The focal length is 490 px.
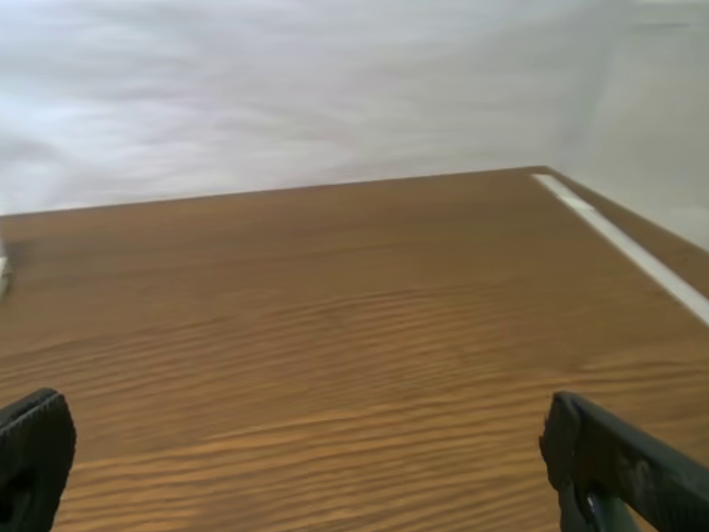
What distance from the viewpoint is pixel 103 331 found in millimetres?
373

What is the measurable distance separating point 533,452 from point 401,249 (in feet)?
0.837

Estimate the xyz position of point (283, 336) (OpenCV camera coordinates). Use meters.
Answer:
(-0.057, 0.056, 0.387)

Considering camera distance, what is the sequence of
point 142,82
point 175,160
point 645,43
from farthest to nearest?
1. point 645,43
2. point 175,160
3. point 142,82

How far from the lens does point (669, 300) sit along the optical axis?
471mm

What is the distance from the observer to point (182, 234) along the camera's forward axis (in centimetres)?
51.8

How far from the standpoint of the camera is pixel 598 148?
76.6 centimetres

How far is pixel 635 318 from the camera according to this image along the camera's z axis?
444 millimetres

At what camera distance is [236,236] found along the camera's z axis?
522 millimetres

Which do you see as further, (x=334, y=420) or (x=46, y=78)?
(x=46, y=78)

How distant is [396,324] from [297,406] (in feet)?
0.396

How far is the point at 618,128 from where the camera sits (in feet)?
2.475

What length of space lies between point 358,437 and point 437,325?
0.138m

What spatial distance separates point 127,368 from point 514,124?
0.612 metres

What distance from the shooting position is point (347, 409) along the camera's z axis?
328 millimetres

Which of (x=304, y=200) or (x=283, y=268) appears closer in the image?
(x=283, y=268)

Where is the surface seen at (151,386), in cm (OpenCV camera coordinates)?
(-14.3, 8.5, 32.9)

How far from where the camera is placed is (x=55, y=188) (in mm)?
536

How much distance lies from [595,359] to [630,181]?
537 mm

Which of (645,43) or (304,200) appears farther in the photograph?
(645,43)

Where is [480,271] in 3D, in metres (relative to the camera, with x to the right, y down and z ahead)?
(0.122, 0.006, 0.492)

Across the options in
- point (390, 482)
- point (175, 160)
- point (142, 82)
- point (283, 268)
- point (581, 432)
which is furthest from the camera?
point (175, 160)

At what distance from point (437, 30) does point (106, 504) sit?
59.8 cm
